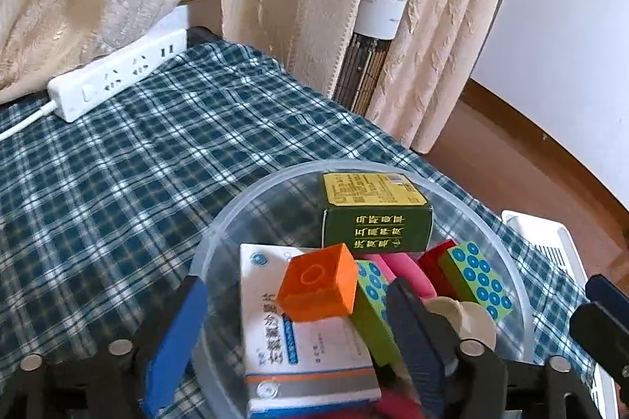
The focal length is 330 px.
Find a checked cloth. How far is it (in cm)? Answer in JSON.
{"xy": [45, 241], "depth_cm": 19.2}
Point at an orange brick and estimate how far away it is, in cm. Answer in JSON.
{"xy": [318, 286], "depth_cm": 14.4}
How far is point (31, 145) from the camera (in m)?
0.25
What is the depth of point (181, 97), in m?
0.33
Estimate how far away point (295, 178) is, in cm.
23.4
